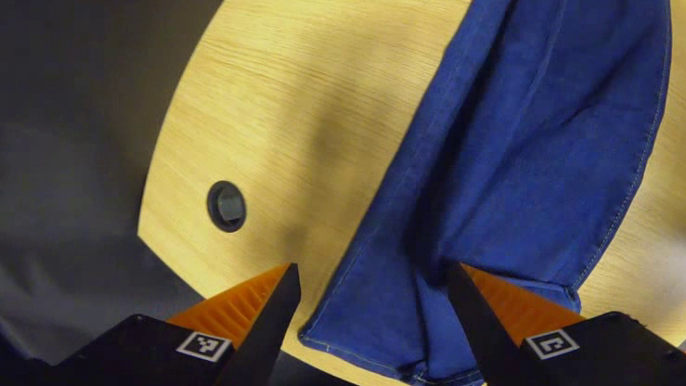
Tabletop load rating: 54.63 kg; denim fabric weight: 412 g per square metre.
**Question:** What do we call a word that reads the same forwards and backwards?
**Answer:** It is called a palindrome.

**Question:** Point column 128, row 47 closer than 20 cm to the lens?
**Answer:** Nope

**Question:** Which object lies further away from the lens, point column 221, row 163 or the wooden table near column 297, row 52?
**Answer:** Point column 221, row 163 is deeper.

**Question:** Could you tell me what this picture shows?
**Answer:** A robot gripper with black and orange fingers is above a light wooden surface with blue denim fabric lying on it.

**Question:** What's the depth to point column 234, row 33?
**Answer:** It's 24.8 cm away.

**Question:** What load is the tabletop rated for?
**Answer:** 54.63 kg

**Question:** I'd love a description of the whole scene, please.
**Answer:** Blue denim lies in folds across a pale wood-grained tabletop with a curved edge. A dark round fitting is set into the wood on the left, and the area beyond the table is dark. Two gripper fingers with orange inner parts and black-and-white square markers reach in from the bottom.

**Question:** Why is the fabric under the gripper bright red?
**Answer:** It isn't red; it's blue.

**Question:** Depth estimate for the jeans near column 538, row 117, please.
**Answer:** It's about 15.8 cm away.

